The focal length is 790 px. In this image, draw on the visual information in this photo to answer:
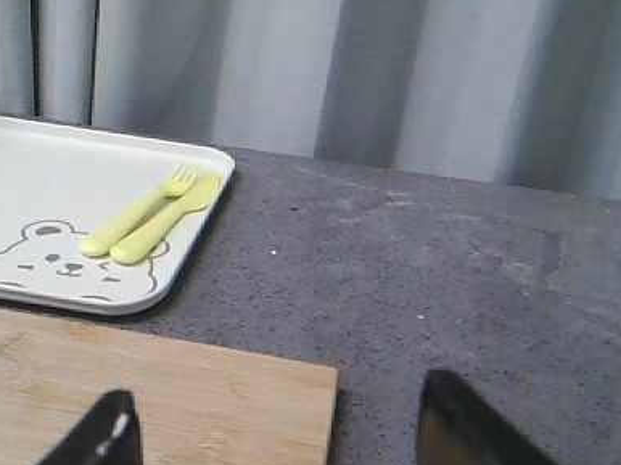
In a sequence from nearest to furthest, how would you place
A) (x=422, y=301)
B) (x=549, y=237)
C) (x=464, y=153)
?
(x=422, y=301) → (x=549, y=237) → (x=464, y=153)

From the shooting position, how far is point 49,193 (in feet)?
1.990

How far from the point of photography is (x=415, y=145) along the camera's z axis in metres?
0.759

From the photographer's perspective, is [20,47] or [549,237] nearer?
[549,237]

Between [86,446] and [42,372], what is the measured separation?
325 millimetres

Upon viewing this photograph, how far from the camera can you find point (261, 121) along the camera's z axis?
772 millimetres

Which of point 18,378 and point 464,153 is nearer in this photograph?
point 18,378

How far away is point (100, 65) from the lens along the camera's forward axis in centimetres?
74.0

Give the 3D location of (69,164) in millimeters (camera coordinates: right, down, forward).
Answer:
(-203, -57, 660)

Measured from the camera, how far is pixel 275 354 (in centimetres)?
46.2

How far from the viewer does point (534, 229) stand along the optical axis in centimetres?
65.6

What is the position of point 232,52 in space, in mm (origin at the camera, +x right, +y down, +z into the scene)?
(-75, -173, 757)

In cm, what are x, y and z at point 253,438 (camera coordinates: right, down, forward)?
(-2.7, 9.6, 37.1)

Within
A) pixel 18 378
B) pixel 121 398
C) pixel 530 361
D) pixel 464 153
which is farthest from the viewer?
pixel 464 153

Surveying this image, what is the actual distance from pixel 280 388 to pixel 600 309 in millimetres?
259

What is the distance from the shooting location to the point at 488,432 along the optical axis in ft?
0.310

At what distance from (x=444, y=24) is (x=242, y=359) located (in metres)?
0.409

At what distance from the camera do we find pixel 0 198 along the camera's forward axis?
1.940ft

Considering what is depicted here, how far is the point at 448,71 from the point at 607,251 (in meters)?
0.213

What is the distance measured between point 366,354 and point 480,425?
1.247 ft

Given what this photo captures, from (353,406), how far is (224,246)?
0.185 metres

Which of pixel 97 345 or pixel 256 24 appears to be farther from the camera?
pixel 256 24

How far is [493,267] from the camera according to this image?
1.932 ft
